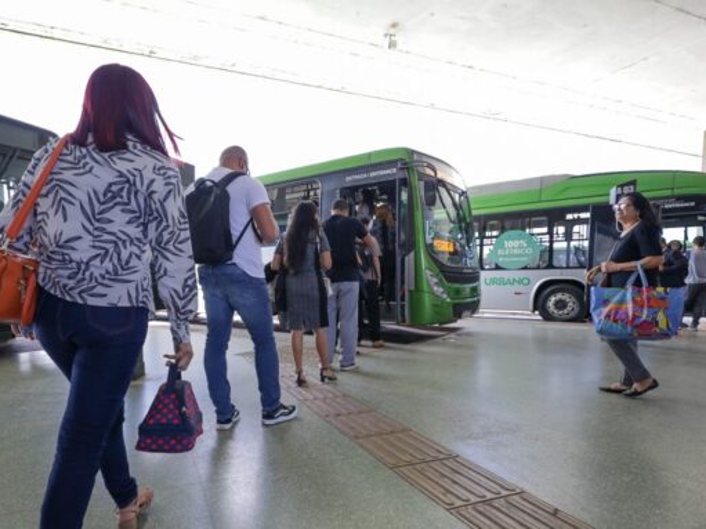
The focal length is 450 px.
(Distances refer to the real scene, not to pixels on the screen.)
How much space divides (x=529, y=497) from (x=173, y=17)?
913cm

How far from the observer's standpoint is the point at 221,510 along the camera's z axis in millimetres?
1982

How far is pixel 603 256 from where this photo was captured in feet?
31.4

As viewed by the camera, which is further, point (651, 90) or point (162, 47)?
point (651, 90)

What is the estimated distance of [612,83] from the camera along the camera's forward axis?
1223 centimetres

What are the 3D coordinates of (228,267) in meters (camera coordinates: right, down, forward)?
(-0.81, 0.02, 2.81)

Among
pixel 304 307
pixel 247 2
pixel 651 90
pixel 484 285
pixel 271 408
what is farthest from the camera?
pixel 651 90

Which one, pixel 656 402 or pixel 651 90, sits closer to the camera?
pixel 656 402

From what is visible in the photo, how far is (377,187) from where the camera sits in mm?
7510

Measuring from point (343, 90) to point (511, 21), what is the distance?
4.31 metres

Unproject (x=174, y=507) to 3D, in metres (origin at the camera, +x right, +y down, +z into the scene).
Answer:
(-0.83, 1.12, 1.98)

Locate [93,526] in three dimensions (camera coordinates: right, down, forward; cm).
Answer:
(-111, 112, 179)

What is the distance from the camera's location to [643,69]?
11.5 m

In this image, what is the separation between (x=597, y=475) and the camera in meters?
2.57

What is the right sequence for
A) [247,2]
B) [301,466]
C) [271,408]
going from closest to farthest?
[301,466], [271,408], [247,2]

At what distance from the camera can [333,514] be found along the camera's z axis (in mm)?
2020

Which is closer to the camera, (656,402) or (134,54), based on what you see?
(656,402)

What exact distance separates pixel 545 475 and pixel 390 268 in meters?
4.81

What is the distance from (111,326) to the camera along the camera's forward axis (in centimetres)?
128

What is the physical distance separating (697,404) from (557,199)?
269 inches

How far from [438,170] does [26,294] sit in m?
7.10

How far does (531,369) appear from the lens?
5.14m

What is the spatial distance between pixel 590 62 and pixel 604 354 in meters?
7.87
